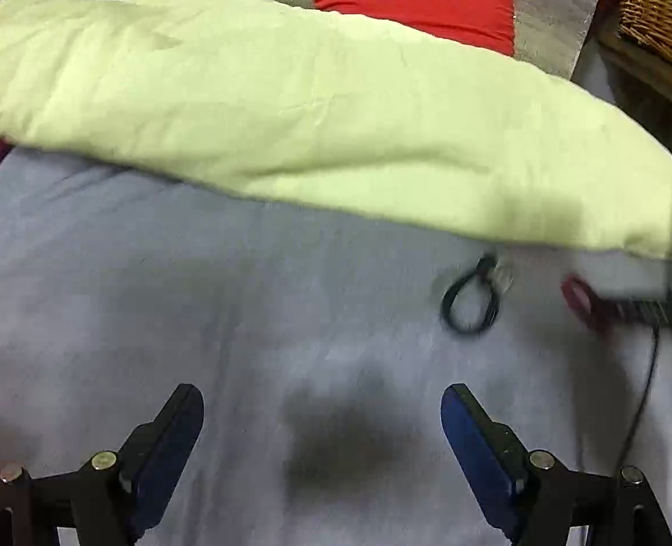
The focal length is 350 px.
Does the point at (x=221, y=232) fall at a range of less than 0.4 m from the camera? yep
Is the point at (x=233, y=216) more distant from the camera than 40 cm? nope
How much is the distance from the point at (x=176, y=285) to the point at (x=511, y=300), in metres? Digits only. 0.204
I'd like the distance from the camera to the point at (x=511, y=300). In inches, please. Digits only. 8.1
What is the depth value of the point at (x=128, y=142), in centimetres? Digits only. 19.8
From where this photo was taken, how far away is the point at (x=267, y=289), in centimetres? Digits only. 19.2
